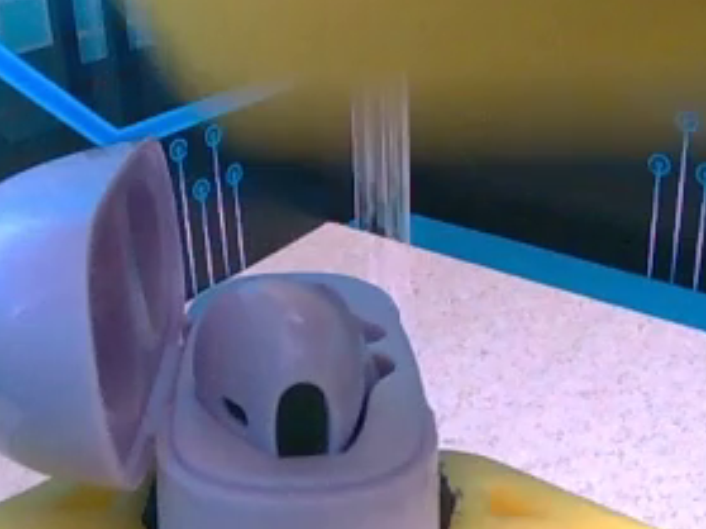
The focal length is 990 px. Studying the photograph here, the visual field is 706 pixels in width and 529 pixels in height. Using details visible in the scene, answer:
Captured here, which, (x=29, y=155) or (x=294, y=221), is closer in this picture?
(x=29, y=155)

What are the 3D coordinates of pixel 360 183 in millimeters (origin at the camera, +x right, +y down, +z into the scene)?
(6, -77, 927)

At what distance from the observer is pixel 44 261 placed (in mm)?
64

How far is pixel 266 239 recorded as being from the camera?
0.846m

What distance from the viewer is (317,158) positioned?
87.4 cm

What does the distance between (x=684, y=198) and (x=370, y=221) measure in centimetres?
28.8

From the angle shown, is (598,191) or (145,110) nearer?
(145,110)

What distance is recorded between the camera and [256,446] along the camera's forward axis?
6.8 cm

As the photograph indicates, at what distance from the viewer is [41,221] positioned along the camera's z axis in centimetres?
6.7

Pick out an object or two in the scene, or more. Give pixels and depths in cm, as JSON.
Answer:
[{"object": "lilac charging case", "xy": [282, 466], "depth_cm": 6.6}, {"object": "lid", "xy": [46, 327], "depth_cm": 6.3}]

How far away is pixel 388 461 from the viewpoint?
0.067 meters

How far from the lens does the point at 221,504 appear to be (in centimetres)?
6.4

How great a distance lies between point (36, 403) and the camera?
6.5cm

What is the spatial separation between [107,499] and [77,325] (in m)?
0.021

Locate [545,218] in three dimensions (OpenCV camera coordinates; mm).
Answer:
(163, -40, 857)

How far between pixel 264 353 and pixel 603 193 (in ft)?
2.540

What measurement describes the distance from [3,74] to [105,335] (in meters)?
0.586

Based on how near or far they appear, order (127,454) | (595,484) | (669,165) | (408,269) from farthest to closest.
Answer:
(408,269) → (669,165) → (595,484) → (127,454)
